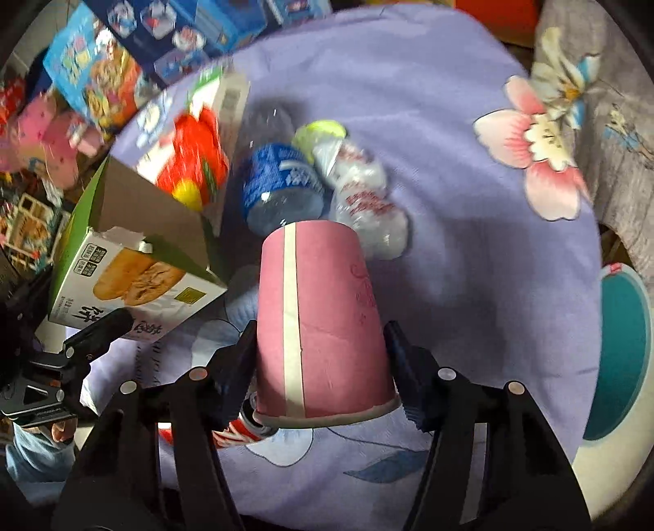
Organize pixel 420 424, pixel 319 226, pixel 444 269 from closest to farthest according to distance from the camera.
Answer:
pixel 420 424
pixel 319 226
pixel 444 269

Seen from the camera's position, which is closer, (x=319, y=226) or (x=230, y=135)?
(x=319, y=226)

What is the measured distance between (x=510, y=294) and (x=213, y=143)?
0.24 metres

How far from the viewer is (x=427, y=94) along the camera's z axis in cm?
20.7

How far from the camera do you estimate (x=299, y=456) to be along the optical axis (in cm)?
15.0

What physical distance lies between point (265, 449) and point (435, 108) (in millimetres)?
351

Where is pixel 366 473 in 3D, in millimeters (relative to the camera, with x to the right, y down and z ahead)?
(31, 152, 133)

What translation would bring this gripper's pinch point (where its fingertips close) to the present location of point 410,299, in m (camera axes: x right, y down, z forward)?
(0.059, -0.011, 0.035)

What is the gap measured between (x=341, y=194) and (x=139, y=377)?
0.30 meters

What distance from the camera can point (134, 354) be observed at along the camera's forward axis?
222mm

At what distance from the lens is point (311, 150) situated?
0.20 metres

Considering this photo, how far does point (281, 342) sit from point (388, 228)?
0.11m

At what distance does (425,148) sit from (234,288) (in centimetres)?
21.1

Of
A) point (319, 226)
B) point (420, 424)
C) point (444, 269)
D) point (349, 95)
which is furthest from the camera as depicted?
point (349, 95)

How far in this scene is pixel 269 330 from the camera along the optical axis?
0.09m

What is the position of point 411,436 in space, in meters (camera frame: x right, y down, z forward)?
(0.060, 0.119, 0.134)

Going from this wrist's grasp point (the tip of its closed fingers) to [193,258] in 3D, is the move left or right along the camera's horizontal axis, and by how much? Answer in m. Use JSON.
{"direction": "left", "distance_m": 0.076}

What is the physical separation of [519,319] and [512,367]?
3.4 cm

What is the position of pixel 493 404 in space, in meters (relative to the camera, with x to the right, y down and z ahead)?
(0.058, 0.048, 0.061)

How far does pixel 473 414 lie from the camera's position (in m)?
0.05

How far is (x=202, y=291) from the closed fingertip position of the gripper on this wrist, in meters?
0.08

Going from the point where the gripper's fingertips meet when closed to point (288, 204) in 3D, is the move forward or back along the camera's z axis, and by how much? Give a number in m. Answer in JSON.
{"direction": "forward", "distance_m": 0.035}

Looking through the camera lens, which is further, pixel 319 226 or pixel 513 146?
pixel 513 146

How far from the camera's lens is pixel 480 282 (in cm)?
15.2

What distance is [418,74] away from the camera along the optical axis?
215 millimetres

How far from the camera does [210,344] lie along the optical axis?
0.653 ft
